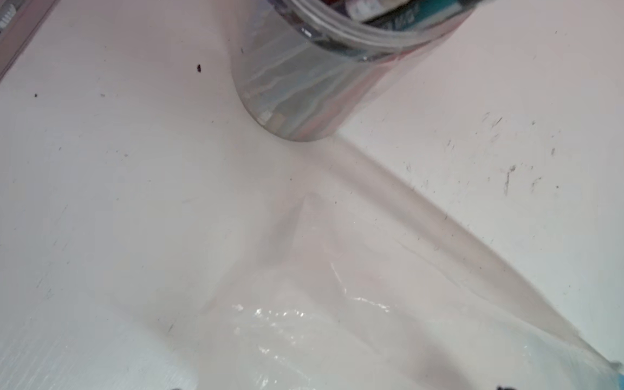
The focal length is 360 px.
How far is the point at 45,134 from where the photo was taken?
21.6 cm

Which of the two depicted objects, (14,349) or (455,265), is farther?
(455,265)

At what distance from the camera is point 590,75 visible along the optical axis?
0.988ft

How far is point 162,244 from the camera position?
22.5 cm

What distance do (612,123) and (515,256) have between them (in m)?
0.15

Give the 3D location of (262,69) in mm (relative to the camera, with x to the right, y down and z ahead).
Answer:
(-23, -56, 177)

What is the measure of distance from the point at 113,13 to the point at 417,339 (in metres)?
0.28

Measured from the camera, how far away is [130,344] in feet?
0.72

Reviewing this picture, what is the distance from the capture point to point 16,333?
0.684 feet

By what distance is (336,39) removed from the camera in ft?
0.36

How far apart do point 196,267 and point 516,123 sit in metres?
0.26

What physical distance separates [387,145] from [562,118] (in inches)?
6.40

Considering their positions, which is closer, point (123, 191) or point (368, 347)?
point (123, 191)

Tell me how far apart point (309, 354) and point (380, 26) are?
0.20m

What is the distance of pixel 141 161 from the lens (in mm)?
225

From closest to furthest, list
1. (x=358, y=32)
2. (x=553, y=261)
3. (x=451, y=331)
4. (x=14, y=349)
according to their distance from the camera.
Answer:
(x=358, y=32)
(x=14, y=349)
(x=451, y=331)
(x=553, y=261)

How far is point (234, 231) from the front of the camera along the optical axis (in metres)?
0.23

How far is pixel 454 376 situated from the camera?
26.0 cm

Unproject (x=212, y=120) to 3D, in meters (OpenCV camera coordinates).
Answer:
(-0.061, -0.043, 0.234)

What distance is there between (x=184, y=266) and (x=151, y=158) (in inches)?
2.50

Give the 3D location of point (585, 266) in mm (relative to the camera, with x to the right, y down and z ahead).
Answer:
(235, 58, 291)

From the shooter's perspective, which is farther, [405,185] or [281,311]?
[405,185]

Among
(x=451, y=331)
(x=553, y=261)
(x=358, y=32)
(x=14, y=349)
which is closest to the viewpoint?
(x=358, y=32)
